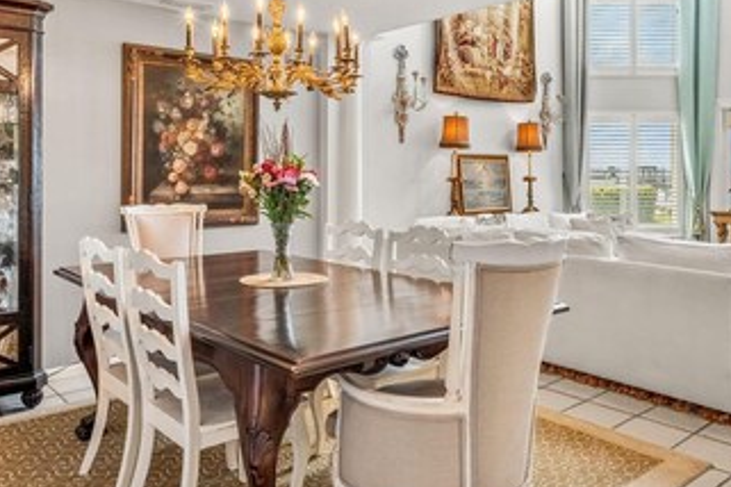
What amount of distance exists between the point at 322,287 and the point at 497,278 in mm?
1272

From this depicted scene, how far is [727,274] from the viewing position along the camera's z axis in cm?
337

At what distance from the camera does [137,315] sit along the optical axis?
2.40m

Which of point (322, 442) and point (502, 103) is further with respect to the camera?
point (502, 103)

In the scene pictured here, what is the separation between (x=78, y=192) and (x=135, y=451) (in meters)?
2.32

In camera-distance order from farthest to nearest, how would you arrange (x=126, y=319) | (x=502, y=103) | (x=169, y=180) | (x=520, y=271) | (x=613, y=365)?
(x=502, y=103) > (x=169, y=180) > (x=613, y=365) > (x=126, y=319) > (x=520, y=271)

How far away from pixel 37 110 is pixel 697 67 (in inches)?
286

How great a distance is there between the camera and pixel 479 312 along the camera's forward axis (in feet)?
5.82

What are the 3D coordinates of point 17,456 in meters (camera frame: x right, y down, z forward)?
(-1.54, 0.94, 3.17)

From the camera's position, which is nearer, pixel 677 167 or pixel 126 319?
pixel 126 319

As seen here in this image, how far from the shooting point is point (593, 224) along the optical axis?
596 cm

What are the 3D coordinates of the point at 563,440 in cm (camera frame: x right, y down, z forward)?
(97, 94, 320)

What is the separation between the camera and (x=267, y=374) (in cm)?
206

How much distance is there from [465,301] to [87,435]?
2.37 metres

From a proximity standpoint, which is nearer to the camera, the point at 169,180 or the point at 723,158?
the point at 169,180

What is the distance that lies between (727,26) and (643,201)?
2349mm

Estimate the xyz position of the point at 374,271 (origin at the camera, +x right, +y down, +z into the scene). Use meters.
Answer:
(0.06, 0.13, 3.30)

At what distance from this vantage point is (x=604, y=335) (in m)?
3.91

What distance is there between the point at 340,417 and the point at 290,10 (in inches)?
126

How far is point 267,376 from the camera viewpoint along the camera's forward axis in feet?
6.76

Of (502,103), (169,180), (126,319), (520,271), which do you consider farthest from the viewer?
(502,103)

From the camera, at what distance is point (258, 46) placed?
9.12 feet

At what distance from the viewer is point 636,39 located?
8.10 metres
